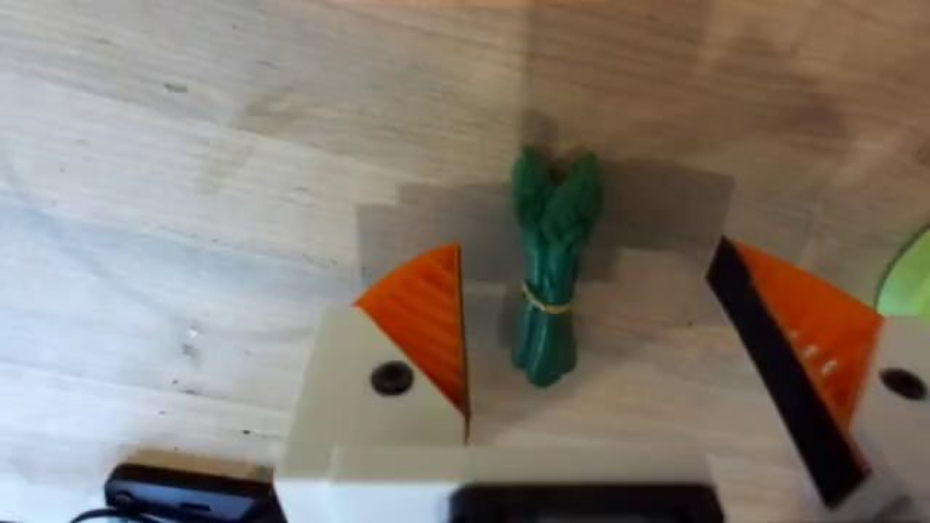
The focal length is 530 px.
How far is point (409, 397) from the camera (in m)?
0.11
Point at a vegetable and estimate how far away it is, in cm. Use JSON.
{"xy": [550, 269], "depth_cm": 20.2}
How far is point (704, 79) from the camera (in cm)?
18.6
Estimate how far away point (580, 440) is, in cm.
27.0
